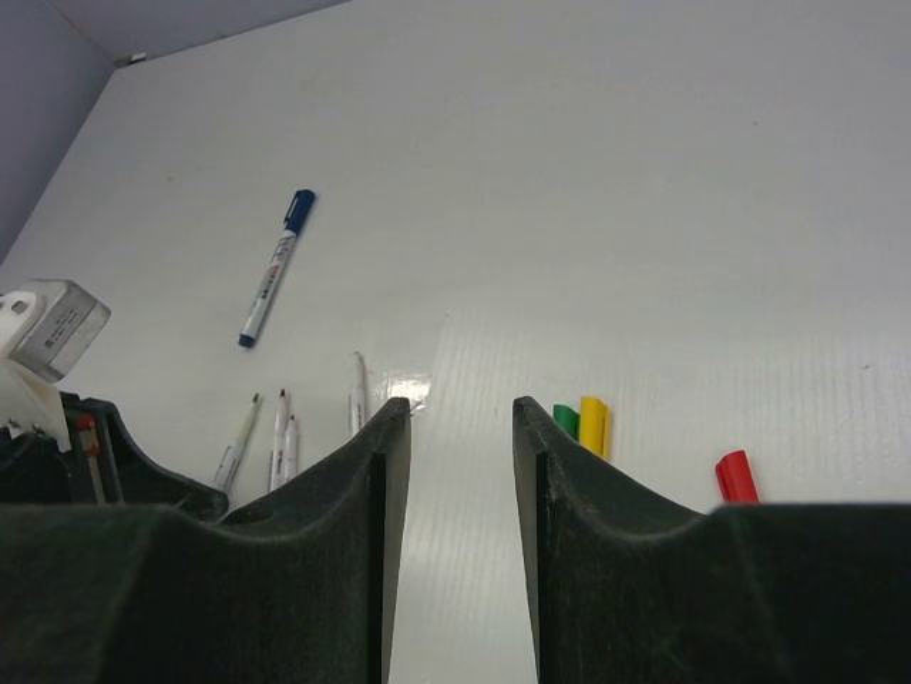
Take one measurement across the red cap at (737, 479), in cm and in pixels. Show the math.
True size ≈ 1.5 cm
Edges: (718, 485), (752, 475)
Apparent size = √((752 - 718)² + (485 - 475)²) = 35 px
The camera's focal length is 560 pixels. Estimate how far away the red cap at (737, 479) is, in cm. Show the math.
Depth = focal length × true size / apparent size = 560 × 1.5 / 35 = 24.0 cm
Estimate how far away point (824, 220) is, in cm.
29.2
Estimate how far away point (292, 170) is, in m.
0.49
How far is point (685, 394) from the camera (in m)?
0.28
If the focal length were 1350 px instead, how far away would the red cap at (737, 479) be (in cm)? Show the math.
Depth = focal length × true size / apparent size = 1350 × 1.5 / 35 = 57.9 cm
